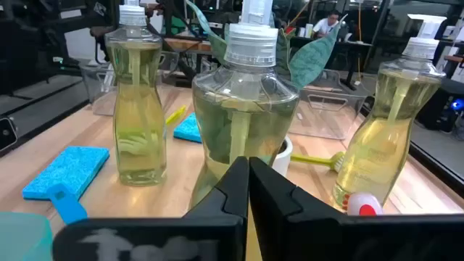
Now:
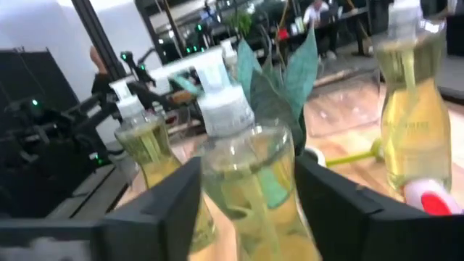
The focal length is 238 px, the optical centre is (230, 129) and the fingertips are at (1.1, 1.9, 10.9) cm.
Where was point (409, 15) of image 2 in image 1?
[423, 53]
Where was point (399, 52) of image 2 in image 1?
[398, 82]
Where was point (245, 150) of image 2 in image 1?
[252, 89]
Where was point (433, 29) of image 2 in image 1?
[435, 75]
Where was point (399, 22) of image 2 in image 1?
[411, 55]
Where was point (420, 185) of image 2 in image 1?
[363, 198]
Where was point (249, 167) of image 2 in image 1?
[247, 105]
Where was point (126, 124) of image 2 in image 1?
[121, 30]
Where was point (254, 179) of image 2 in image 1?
[246, 120]
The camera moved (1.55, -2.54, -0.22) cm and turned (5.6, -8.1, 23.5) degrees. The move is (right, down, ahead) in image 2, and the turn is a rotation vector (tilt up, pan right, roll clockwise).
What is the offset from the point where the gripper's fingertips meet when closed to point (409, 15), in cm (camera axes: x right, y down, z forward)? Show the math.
Same point in image 1: (423, 53)
Lens distortion: small
With the camera's turn undone = (423, 53) rotated by (-5.6, 8.1, -23.5) degrees = (427, -12)
Disparity in y = -12 - 15 = -27 px
Pixels from centre = -12 - 129 = -141 px
Depth = (focal length × move down - pixels from centre × move ahead) / disparity = (238 × (-2.54) - (-141) × (-0.22)) / (-27) = (-604.52 - 31.02) / (-27) = -635.54 / (-27) = 23.5 cm
Right of the camera ≈ 18.0 cm
Down from the camera ≈ -11.4 cm
From the fingertips = (right, down, depth) - fingertips = (18.0, -11.4, 23.5) - (1.1, 1.9, 10.9) = (16.9, -13.3, 12.6) cm
Between the fingers? no
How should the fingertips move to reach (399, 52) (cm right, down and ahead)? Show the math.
Same point in image 1: (398, 82)
Lens distortion: small
With the camera's turn undone = (398, 82) rotated by (-5.6, 8.1, -23.5) degrees = (415, 27)
Disparity in y = 27 - 52 = -25 px
Pixels from centre = 27 - 129 = -102 px
Depth = (focal length × move down - pixels from centre × move ahead) / disparity = (238 × (-2.54) - (-102) × (-0.22)) / (-25) = (-604.52 - 22.44) / (-25) = -626.96 / (-25) = 25.1 cm
Right of the camera ≈ 18.1 cm
Down from the camera ≈ -8.2 cm
From the fingertips = (right, down, depth) - fingertips = (18.1, -8.2, 25.1) - (1.1, 1.9, 10.9) = (17.0, -10.1, 14.2) cm
Between the fingers? no
